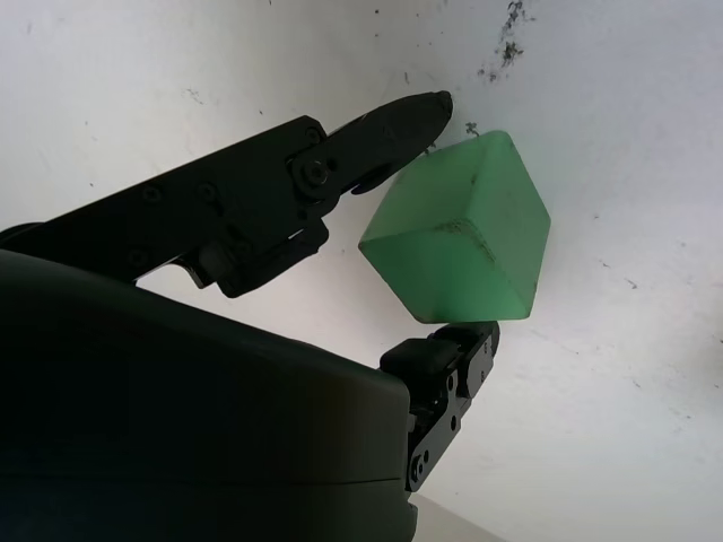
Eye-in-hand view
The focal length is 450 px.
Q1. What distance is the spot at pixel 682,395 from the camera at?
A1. 22.8 cm

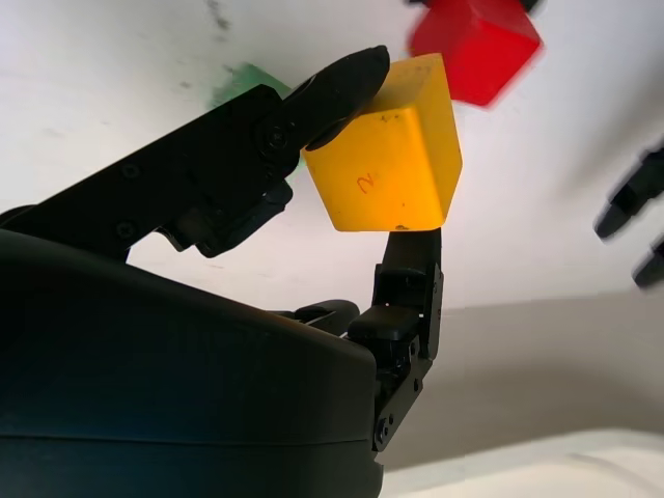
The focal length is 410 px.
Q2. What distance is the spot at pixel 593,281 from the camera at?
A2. 76.7 cm

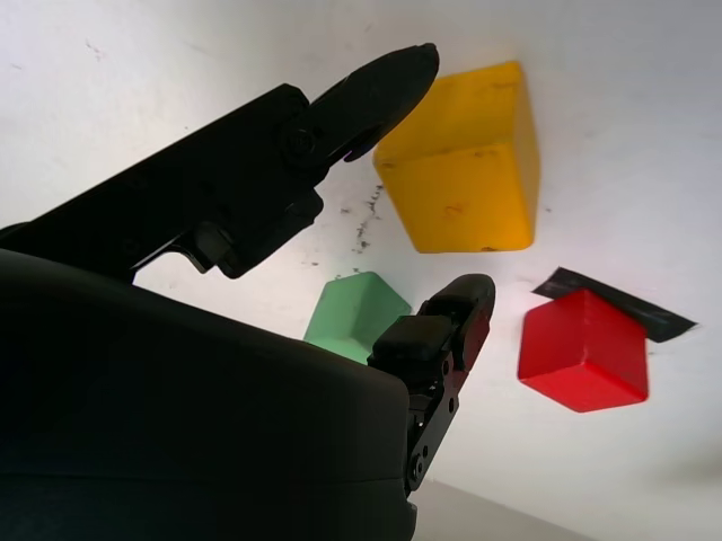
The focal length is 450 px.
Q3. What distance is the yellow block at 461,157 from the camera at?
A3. 13.7 cm

